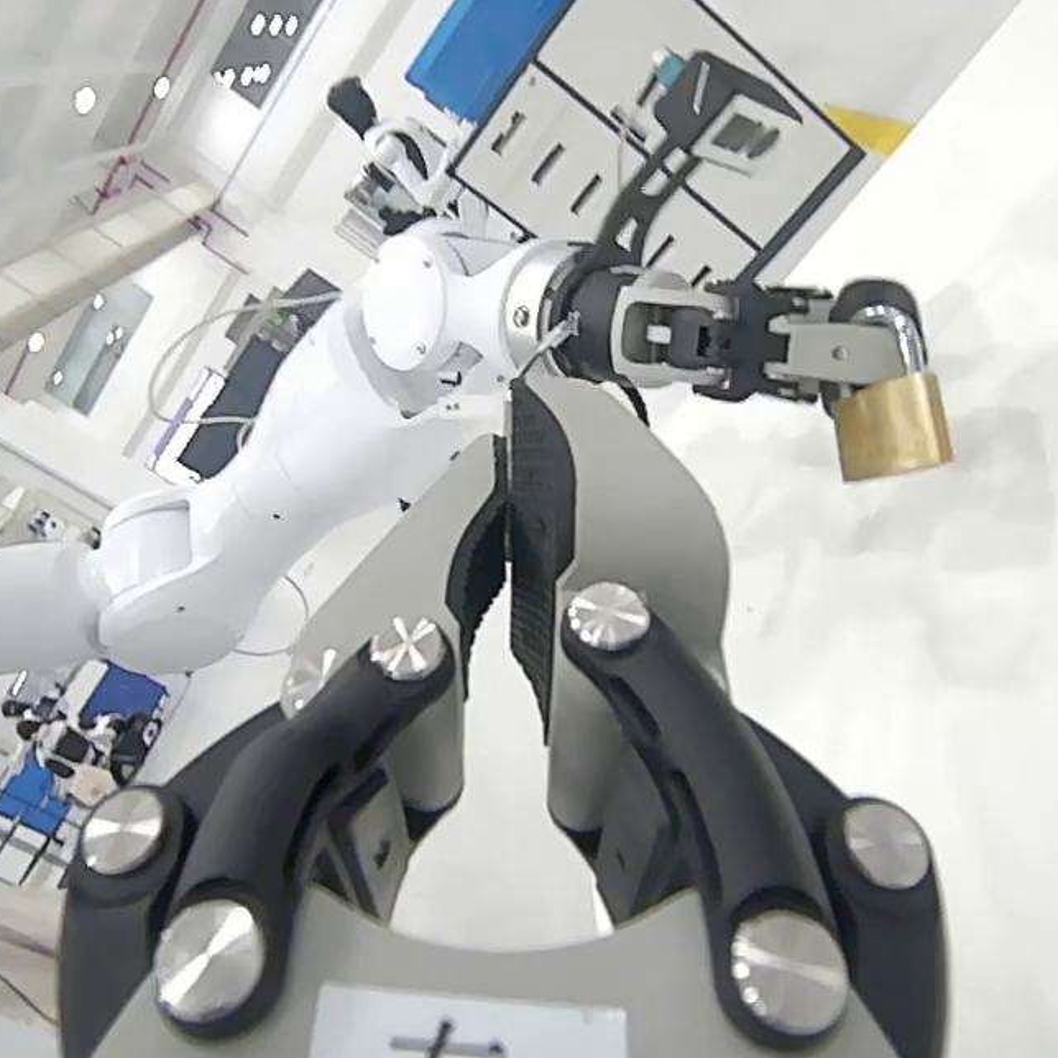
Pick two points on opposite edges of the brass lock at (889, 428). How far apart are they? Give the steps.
True span ≈ 3.6 cm
Edges: (880, 385), (900, 473)
Span in pixels = √((900 - 880)² + (473 - 385)²) = 90 px
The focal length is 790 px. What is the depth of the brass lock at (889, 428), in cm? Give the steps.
Distance = focal length × true span / span in pixels = 790 × 3.6 / 90 = 31.6 cm
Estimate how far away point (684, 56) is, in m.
2.07
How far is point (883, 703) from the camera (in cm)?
32.1
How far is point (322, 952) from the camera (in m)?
0.07
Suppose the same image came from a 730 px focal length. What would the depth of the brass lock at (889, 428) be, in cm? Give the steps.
Distance = focal length × true span / span in pixels = 730 × 3.6 / 90 = 29.2 cm
